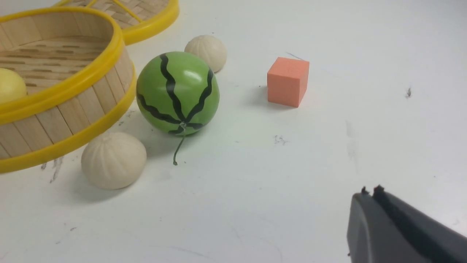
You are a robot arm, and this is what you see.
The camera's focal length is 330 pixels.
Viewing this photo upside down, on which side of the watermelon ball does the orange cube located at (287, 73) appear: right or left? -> left
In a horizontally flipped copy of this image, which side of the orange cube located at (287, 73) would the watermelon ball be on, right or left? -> right
